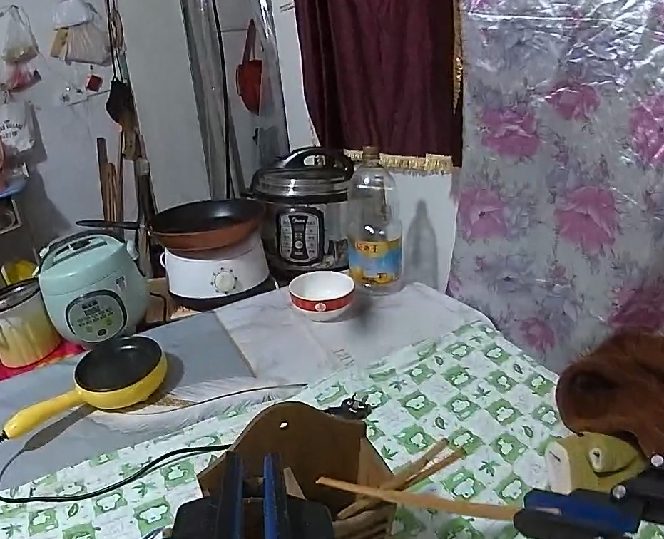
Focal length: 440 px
Which of these is closer to the viewer: the spot at (267, 4) or the holder located at (294, 441)? Format: JSON Answer: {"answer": "holder located at (294, 441)"}
Which of these is closer to the viewer: the spot at (199, 532) or the spot at (147, 534)? Format: JSON Answer: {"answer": "spot at (199, 532)"}
Which of these is closer to the viewer: the spot at (21, 219) or the spot at (498, 190)? Format: JSON Answer: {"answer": "spot at (498, 190)"}
